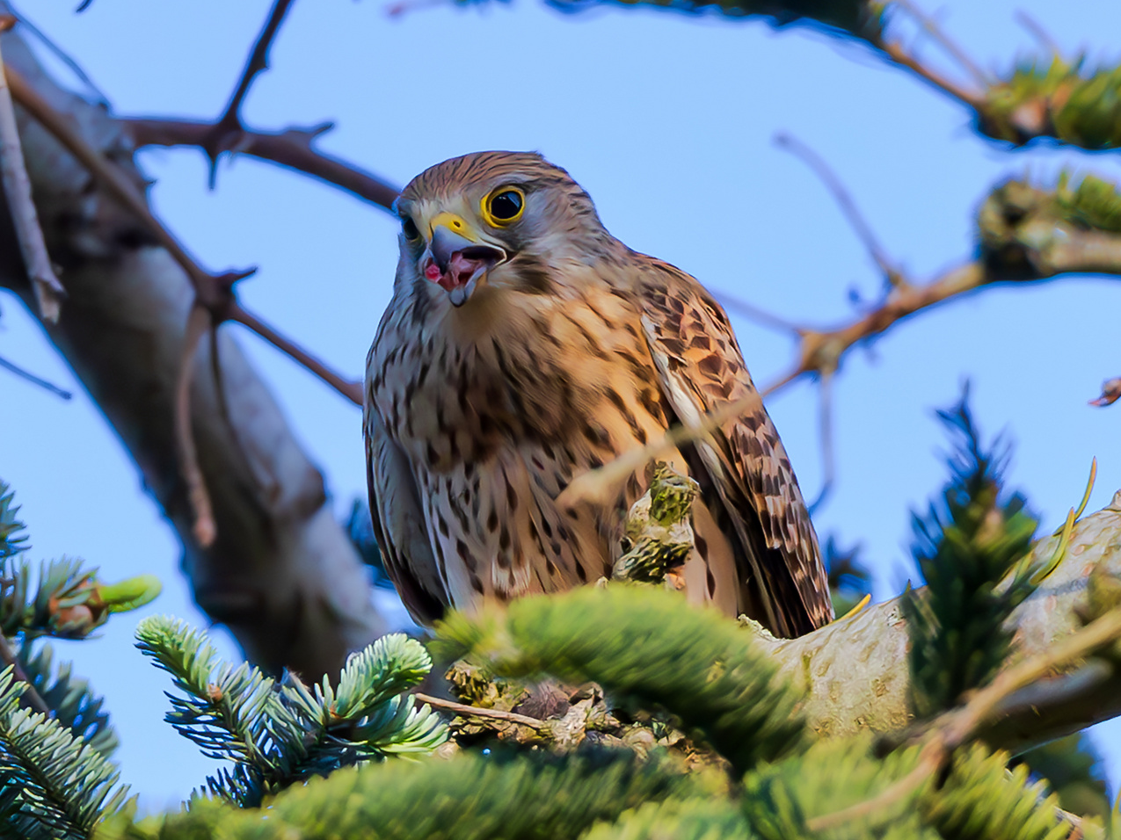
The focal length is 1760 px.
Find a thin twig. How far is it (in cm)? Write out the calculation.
Position in the image: (805, 363)
Edge pixels: (557, 505), (981, 266)
Span in the image = √((981 - 557)² + (505 - 266)²) = 487 px
Actual span ≈ 18.0 cm
Depth = focal length · actual span / span in the image = 1760 · 18.0 / 487 = 65.1 cm
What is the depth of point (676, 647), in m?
0.71
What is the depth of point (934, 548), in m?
0.66
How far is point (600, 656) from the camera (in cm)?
69.4
